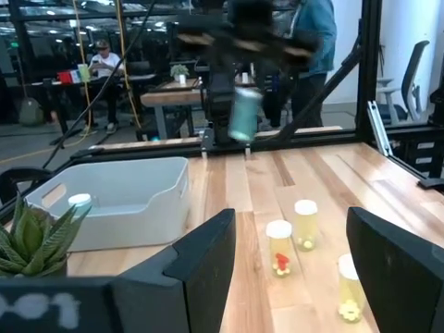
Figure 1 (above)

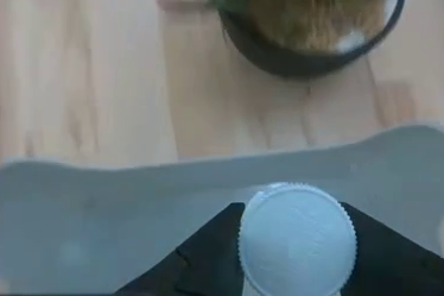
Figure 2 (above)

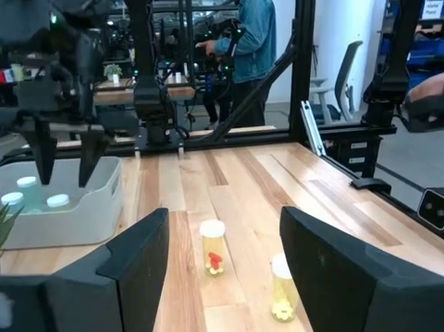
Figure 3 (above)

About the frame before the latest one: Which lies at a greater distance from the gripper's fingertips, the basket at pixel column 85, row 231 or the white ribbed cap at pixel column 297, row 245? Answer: the basket
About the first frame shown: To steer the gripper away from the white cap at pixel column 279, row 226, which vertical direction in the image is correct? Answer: up
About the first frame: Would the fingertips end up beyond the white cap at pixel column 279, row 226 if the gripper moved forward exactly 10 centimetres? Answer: no
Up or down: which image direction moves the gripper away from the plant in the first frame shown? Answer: up
